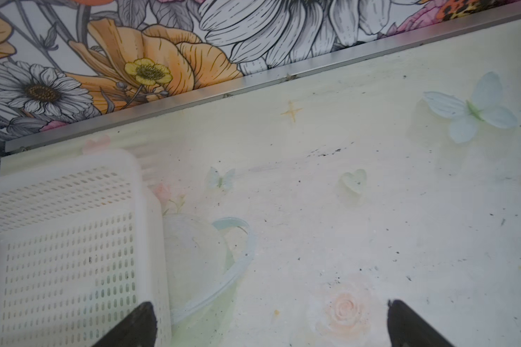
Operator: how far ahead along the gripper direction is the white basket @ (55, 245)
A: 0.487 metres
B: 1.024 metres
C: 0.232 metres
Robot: C: 0.232 metres
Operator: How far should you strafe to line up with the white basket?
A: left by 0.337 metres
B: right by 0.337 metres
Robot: A: left by 0.337 metres
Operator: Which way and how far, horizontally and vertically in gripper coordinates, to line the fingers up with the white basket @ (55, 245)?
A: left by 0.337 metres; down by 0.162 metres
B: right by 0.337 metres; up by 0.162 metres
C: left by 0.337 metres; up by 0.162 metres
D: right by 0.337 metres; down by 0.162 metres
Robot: A: left by 0.337 metres; down by 0.162 metres
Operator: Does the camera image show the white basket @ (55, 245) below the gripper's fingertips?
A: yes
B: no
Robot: B: no
